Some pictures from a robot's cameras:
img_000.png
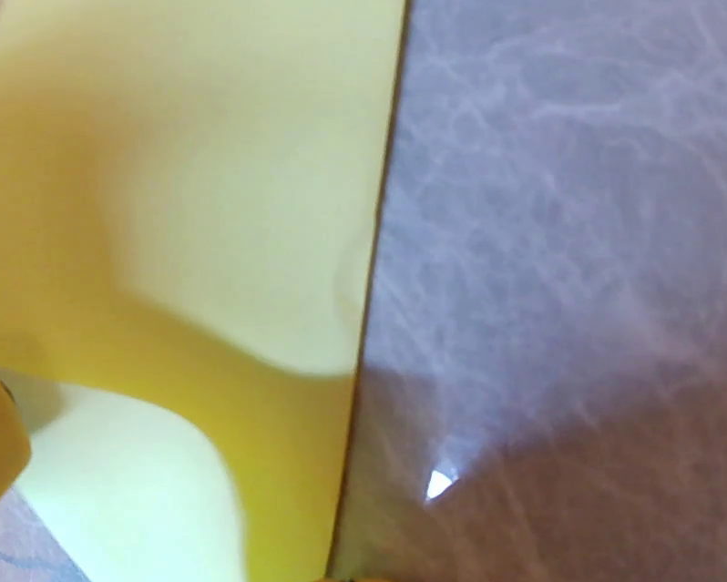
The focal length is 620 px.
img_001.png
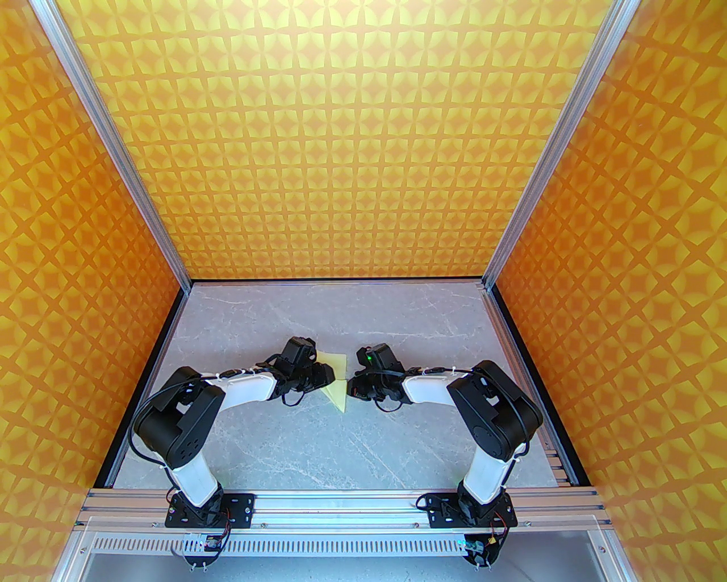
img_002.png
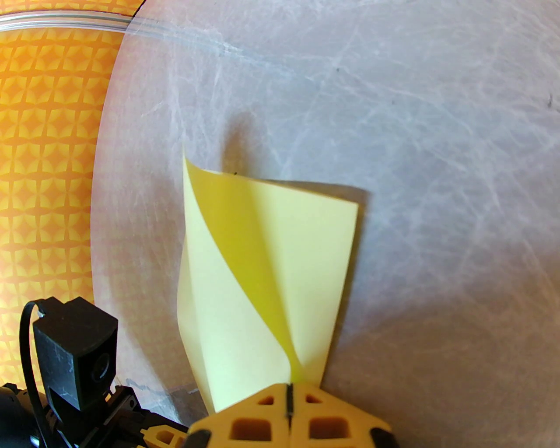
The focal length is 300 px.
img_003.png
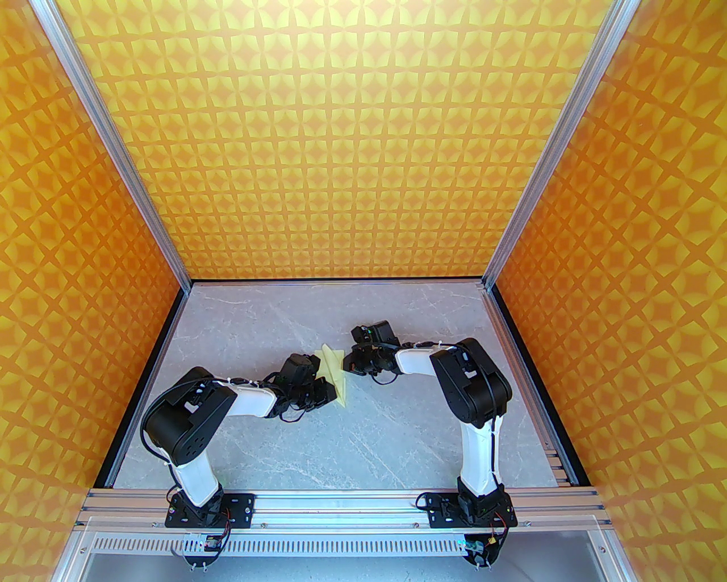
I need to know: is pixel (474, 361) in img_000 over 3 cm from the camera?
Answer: yep
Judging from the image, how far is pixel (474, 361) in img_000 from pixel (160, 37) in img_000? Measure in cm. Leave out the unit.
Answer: 7.9
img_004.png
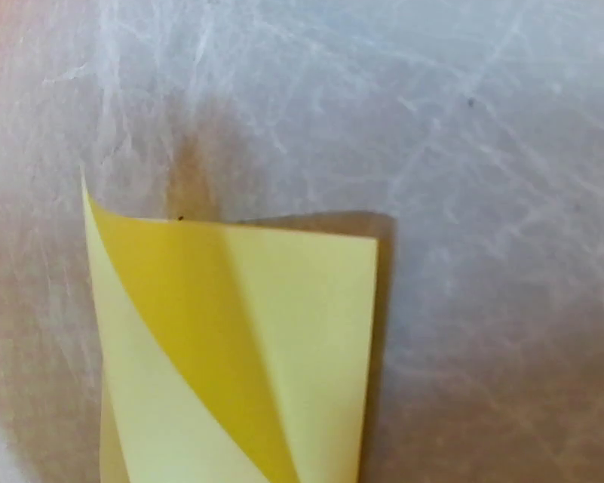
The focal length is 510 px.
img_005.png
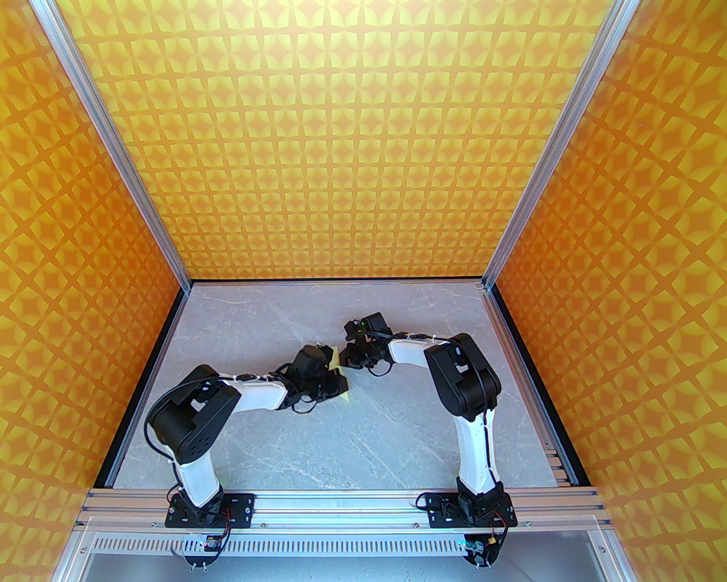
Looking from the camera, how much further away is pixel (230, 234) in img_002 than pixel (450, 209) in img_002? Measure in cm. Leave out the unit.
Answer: 4.1
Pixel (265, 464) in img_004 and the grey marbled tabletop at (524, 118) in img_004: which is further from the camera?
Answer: pixel (265, 464) in img_004
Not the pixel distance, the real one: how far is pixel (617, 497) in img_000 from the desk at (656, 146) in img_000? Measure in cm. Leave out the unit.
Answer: 4.0
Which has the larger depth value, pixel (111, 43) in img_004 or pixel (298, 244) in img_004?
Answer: pixel (111, 43) in img_004
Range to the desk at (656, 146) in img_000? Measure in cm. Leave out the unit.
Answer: 5.9
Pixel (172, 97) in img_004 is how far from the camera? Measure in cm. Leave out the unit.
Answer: 12.6
